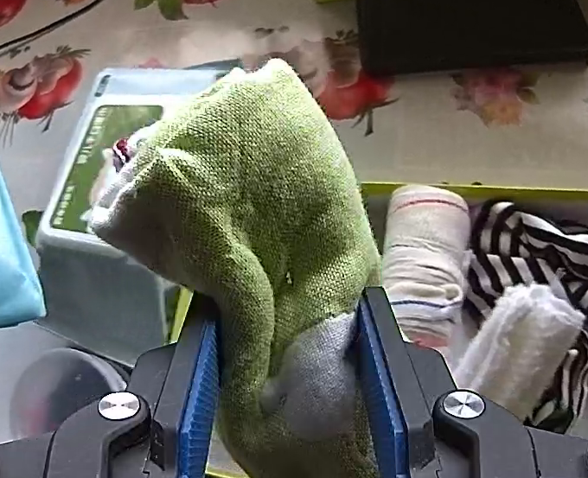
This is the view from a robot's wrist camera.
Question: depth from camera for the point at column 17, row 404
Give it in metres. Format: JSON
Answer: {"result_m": 0.237}

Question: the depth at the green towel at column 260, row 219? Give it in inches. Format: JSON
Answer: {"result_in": 4.4}

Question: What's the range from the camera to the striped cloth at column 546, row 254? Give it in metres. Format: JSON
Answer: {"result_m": 0.240}

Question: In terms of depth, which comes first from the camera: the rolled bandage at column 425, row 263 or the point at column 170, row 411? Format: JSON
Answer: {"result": "point at column 170, row 411"}

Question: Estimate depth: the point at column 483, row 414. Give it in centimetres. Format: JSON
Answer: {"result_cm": 8.1}

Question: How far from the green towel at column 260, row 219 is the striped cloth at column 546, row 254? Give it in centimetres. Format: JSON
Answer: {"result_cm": 18.4}

